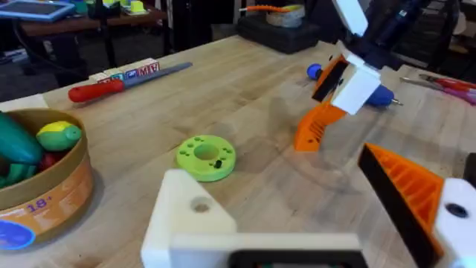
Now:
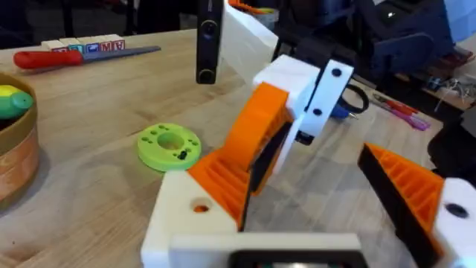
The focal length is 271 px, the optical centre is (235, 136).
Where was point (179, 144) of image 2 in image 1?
[214, 154]
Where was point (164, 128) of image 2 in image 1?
[200, 140]
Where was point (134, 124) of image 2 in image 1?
[173, 139]
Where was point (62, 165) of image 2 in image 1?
[114, 184]
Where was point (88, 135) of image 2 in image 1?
[133, 155]
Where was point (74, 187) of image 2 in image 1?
[124, 203]
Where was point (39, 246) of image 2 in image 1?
[100, 258]
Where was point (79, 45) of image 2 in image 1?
[120, 74]
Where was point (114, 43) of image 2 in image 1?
[149, 67]
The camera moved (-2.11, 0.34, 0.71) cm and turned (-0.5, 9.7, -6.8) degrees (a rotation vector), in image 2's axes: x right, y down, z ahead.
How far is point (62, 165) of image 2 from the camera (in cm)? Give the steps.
Match in image 1: (114, 184)
Lens distortion: small
Without the rotation = (114, 184) rotated by (0.5, -9.7, 6.8) degrees = (49, 167)
Disparity in x = 49 − 62 = -13 px
Pixels from centre = 49 − 235 = -186 px
Depth = (focal length × move right − pixels from centre × move ahead) / disparity = (271 × (-2.11) − (-186) × 0.71) / (-13) = (-571.81 − (-132.06)) / (-13) = -439.75 / (-13) = 33.8 cm
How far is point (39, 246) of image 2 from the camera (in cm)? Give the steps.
Match in image 1: (100, 258)
Lens distortion: small
Without the rotation = (100, 258) rotated by (0.5, -9.7, 6.8) degrees = (22, 247)
Disparity in x = 22 − 39 = -17 px
Pixels from centre = 22 − 235 = -213 px
Depth = (focal length × move right − pixels from centre × move ahead) / disparity = (271 × (-2.11) − (-213) × 0.71) / (-17) = (-571.81 − (-151.23)) / (-17) = -420.58 / (-17) = 24.7 cm
